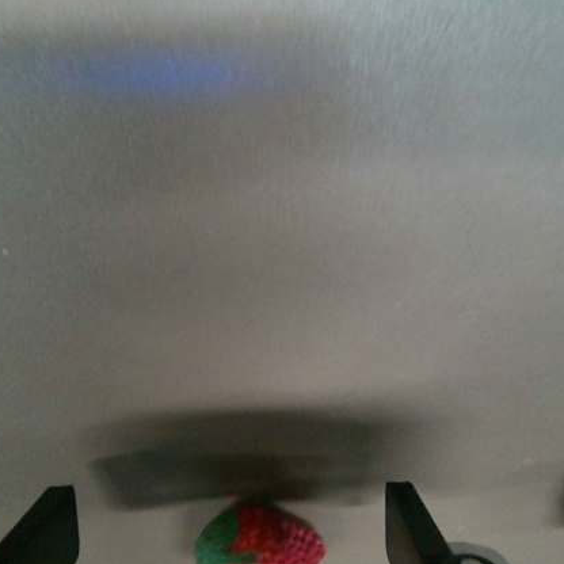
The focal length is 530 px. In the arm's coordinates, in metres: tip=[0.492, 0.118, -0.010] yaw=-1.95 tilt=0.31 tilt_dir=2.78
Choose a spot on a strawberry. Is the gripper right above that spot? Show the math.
Strawberry: at (258, 555)
Spot straight below the gripper: (231, 491)
Error right in the image ≈ 0.009 m
Error up in the image ≈ -0.005 m
Image right, in the arm's axes = (cos(yaw), sin(yaw)) = (cos(-1.95), sin(-1.95)) = (-0.370, -0.929)
Image up, in the arm's axes = (-sin(yaw), cos(yaw)) = (0.929, -0.370)
Move = error right · image right + error up · image up = 0.009 · (-0.370, -0.929) + (-0.005) · (0.929, -0.370) = (-0.008, -0.007) m
Goal = tip + move = (0.492, 0.118) + (-0.008, -0.007) = (0.484, 0.111) m
Distance to move = √((-0.008)² + (-0.007)²) = 0.011 m
Lined up (within 0.02 m)? 0.011 < 0.02, so yes
